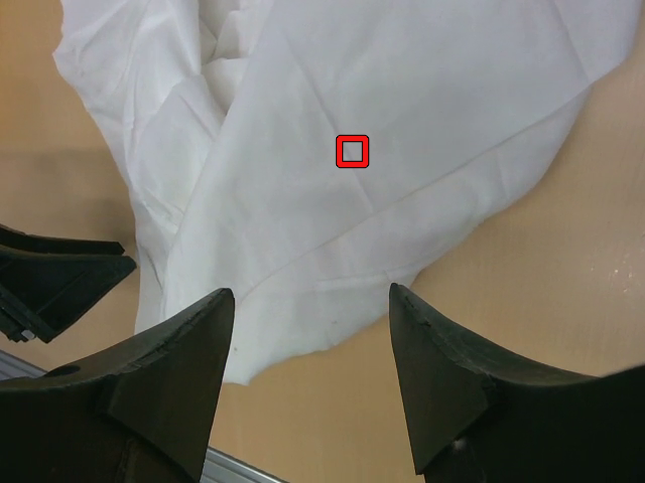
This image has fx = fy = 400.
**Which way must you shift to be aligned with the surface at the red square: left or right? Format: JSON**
{"value": "right"}

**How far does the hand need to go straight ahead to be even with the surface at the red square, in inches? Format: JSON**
{"value_in": 4.0}

